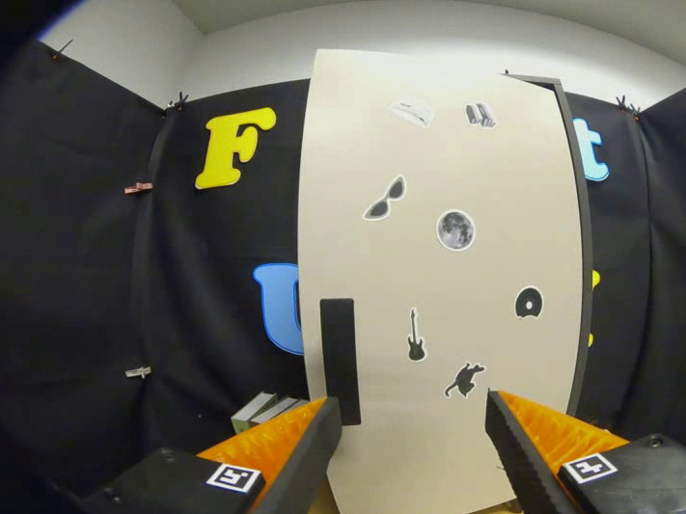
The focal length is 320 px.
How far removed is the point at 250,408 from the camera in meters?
0.60

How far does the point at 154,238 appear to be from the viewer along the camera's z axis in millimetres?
915

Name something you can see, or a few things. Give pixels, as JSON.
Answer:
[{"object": "cabinet door", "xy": [449, 293]}]

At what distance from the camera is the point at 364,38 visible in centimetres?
93.6

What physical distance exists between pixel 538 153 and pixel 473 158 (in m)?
0.10

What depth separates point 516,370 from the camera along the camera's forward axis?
1.009 ft

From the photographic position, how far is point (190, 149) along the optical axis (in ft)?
3.08

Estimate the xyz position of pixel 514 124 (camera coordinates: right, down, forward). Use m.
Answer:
(0.207, -0.198, 0.325)

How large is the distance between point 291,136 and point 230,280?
0.51 m

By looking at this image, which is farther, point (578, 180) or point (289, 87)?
point (289, 87)

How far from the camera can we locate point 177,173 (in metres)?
0.94

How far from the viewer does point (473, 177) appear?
318mm

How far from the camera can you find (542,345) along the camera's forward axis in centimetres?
31.1

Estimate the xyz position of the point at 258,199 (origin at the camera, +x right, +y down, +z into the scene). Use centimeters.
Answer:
(-25.2, -19.1, 88.8)

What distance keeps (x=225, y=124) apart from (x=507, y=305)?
3.351ft

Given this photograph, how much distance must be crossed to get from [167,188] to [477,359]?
1.06 metres

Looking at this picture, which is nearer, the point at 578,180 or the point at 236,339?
the point at 578,180
